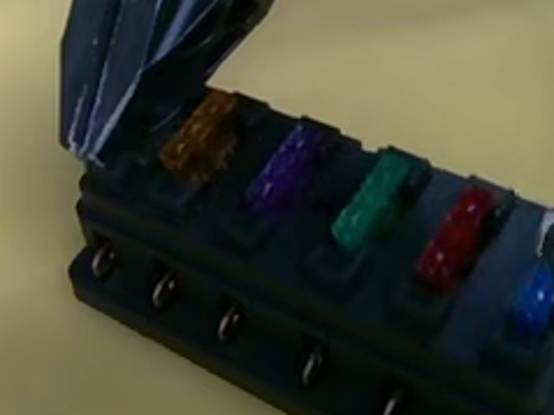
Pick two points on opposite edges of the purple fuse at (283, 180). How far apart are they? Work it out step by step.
Physical size ≈ 1.9 cm
Edges: (260, 215), (317, 130)
Apparent size = sqrt((317 - 260)^2 + (215 - 130)^2) = 102 px
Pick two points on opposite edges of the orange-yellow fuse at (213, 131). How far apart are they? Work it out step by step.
Physical size ≈ 1.7 cm
Edges: (177, 176), (235, 106)
Apparent size = sqrt((235 - 177)^2 + (176 - 106)^2) = 91 px
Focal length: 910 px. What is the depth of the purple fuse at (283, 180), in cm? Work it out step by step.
Depth = focal length * physical size / apparent size = 910 * 1.9 / 102 = 17.0 cm
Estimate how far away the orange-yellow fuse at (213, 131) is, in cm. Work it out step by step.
Depth = focal length * physical size / apparent size = 910 * 1.7 / 91 = 17.0 cm
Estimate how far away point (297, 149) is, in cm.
15.9
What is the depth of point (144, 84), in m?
0.160
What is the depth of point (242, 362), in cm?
16.2
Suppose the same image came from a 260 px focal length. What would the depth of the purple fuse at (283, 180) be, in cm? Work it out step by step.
Depth = focal length * physical size / apparent size = 260 * 1.9 / 102 = 4.8 cm
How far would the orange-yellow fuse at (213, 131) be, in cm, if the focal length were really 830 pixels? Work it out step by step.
Depth = focal length * physical size / apparent size = 830 * 1.7 / 91 = 15.5 cm
